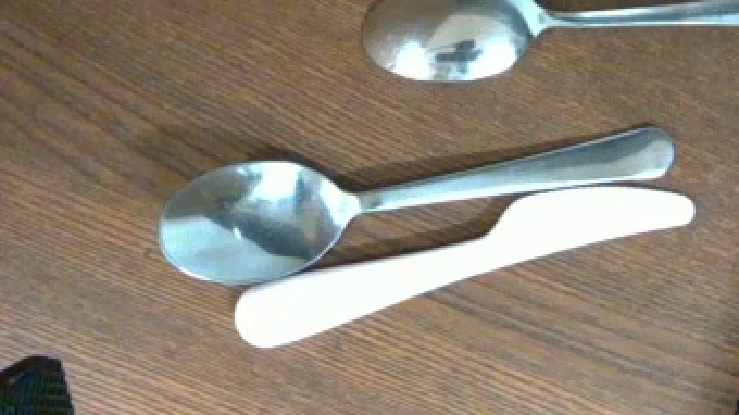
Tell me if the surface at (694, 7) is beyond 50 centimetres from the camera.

No

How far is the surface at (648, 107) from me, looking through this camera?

27.0 centimetres

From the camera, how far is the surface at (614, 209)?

26.5 centimetres

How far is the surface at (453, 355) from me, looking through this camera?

26.4 centimetres

